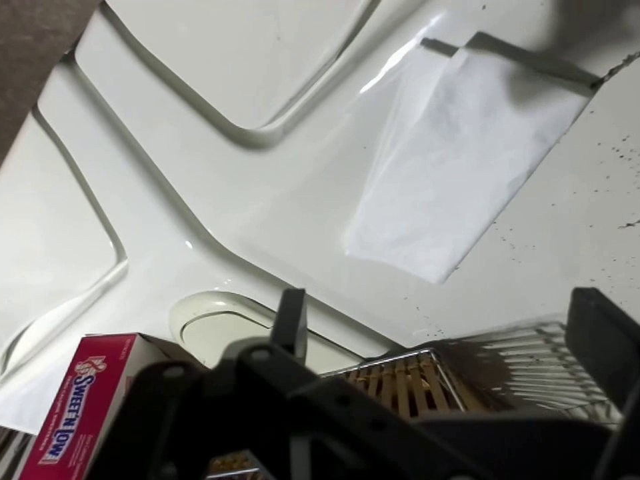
I'm wondering how far the folded white paper towel near (459, 161) is from the point at (481, 385). Around 12.1 in.
How far off is the folded white paper towel near (459, 161) from whoever took this picture? Around 10.9 in.
Camera-to-glossy white washer near (291, 199) range? Around 12.7 in.
Estimate the true distance between the point at (279, 47) and the glossy white washer near (291, 199). Around 3.8 in.
What is the depth value of the point at (279, 47)? Around 10.5 in.
Work out how far the point at (401, 345) is from the camera's viewpoint. Around 17.8 in.
